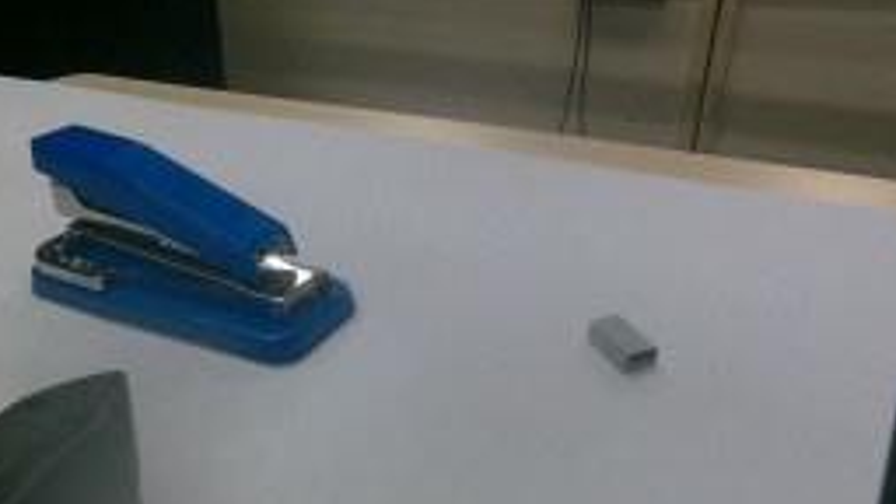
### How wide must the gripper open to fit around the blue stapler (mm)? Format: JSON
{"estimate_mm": 57}

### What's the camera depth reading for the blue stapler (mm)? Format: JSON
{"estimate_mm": 285}

